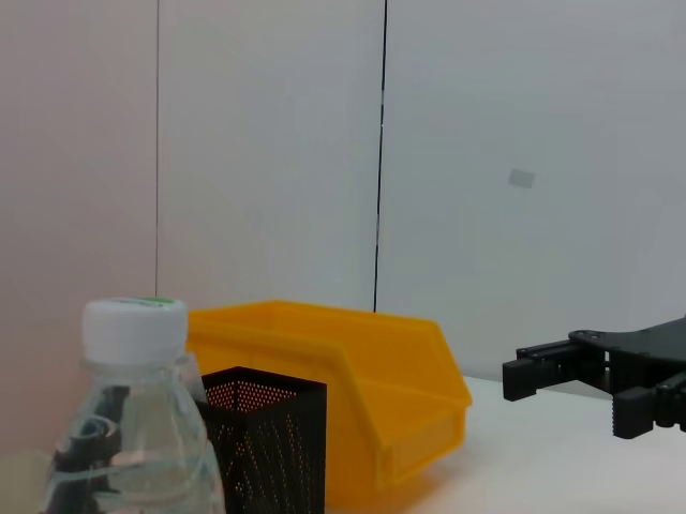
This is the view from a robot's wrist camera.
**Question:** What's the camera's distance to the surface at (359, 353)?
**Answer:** That's 0.572 m.

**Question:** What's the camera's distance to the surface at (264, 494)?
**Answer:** That's 0.331 m.

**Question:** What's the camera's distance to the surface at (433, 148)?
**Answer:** That's 0.870 m.

